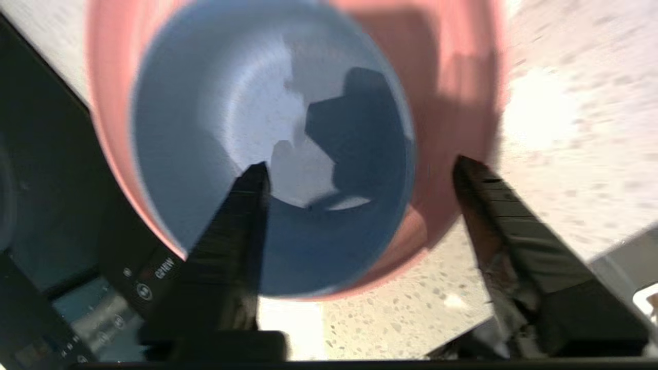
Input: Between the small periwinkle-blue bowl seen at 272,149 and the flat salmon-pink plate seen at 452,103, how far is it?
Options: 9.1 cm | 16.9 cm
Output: 9.1 cm
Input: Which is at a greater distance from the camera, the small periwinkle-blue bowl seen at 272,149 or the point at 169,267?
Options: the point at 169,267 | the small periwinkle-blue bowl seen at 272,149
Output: the point at 169,267
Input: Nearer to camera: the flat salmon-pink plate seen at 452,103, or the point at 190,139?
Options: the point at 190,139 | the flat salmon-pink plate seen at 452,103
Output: the flat salmon-pink plate seen at 452,103
